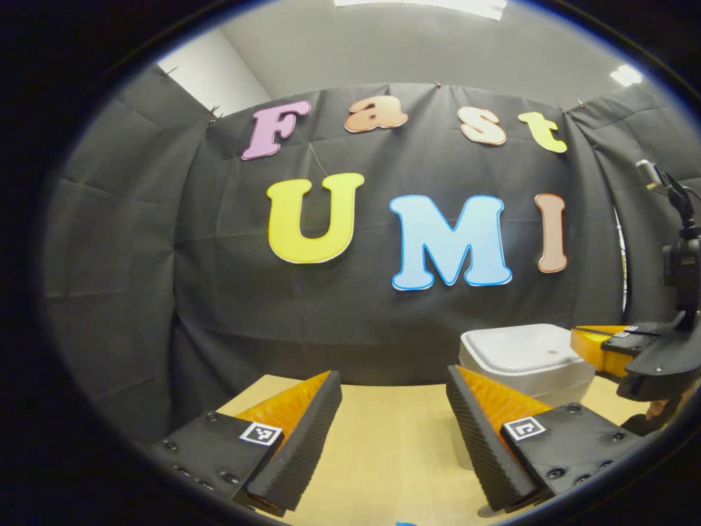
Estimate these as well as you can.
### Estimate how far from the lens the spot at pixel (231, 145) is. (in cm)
83.8 centimetres.

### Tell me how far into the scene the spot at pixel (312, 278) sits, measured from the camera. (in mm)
756 millimetres.

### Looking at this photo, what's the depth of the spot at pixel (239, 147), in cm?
82.9 centimetres.

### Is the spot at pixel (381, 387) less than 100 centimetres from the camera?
Yep.

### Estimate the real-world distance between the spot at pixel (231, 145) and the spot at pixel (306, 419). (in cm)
115.3 centimetres.

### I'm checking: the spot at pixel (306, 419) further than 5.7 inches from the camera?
Nope.

